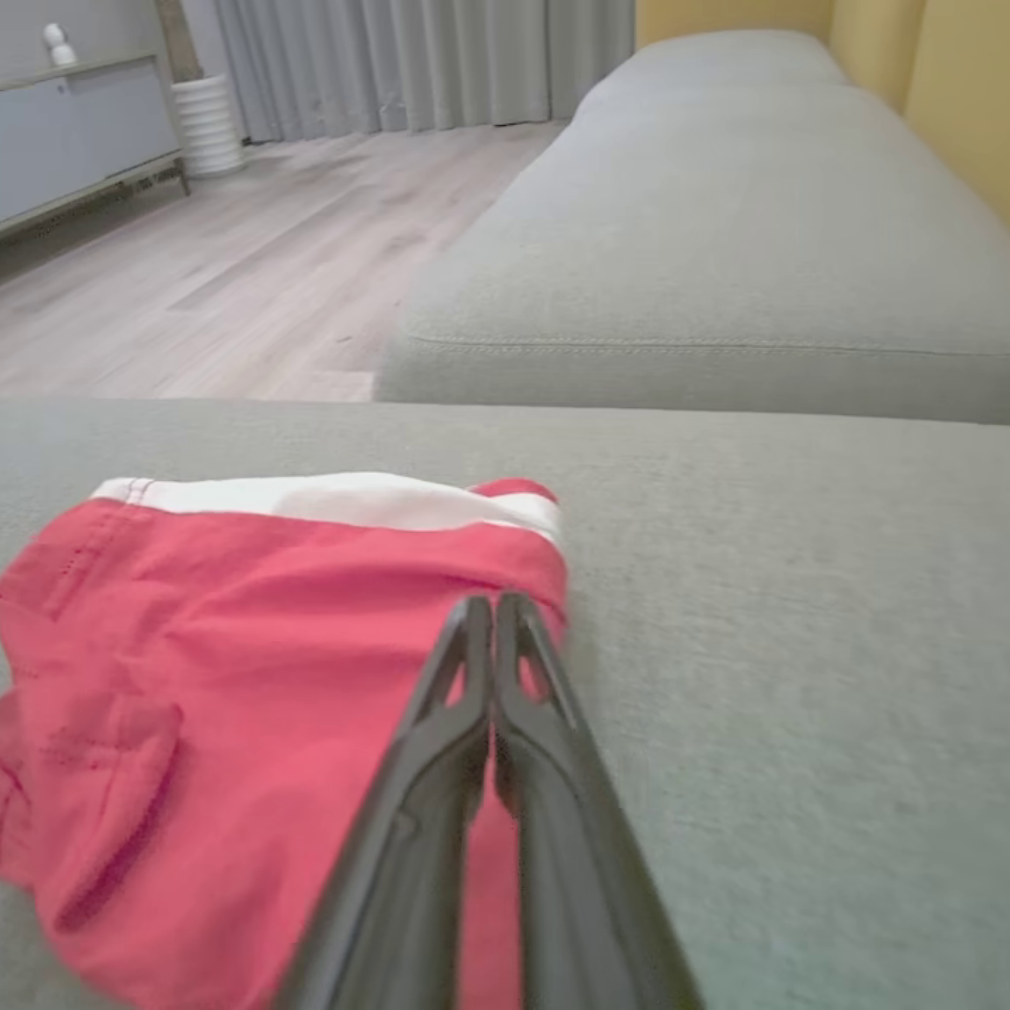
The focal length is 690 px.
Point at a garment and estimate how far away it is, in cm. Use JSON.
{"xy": [219, 608], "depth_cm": 19.8}
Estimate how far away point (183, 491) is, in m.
0.234
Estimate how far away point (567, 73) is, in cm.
322.2
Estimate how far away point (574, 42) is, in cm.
313.6
